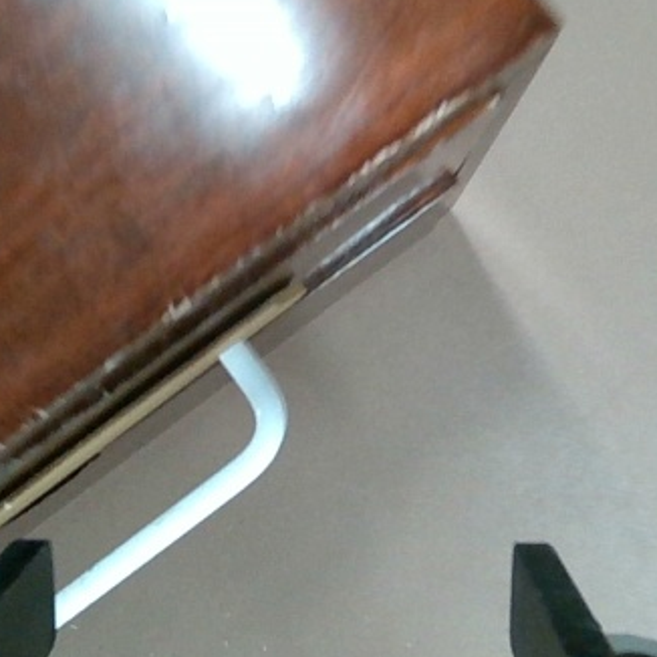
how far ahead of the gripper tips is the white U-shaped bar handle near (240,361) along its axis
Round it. 0.04 metres
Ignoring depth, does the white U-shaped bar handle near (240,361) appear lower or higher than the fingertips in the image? higher
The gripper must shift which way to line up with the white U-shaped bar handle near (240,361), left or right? left
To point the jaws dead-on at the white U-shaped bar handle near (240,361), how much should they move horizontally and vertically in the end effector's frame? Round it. 0.01 metres to the left and 0.04 metres up
